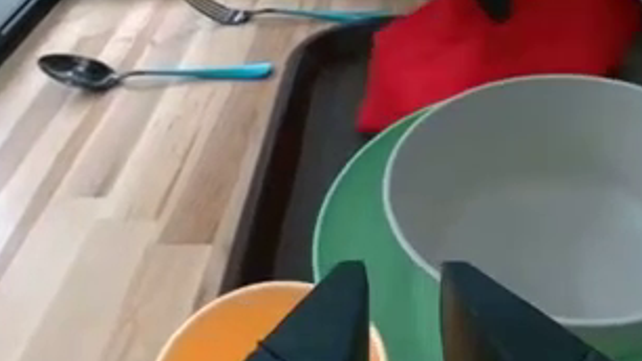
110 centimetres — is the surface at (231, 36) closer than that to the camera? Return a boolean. true
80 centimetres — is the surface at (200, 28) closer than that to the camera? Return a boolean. true
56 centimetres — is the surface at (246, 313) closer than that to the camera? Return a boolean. true
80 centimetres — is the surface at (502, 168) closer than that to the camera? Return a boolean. true
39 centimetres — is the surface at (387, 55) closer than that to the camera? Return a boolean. false
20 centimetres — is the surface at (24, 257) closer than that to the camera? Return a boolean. false
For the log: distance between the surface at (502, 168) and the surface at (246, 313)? 18.5 centimetres
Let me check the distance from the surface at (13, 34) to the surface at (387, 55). 37.3 centimetres
